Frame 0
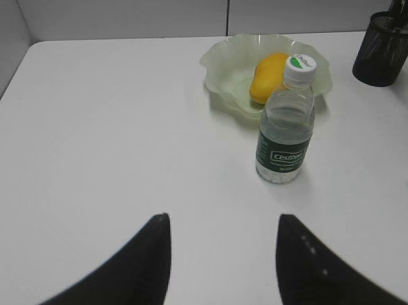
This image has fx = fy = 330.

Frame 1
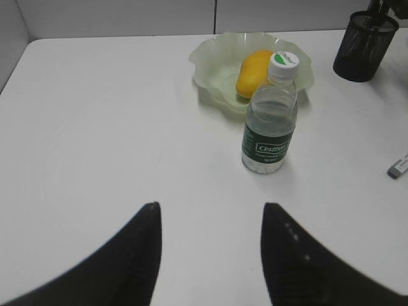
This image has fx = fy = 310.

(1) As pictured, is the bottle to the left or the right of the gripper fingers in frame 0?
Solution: right
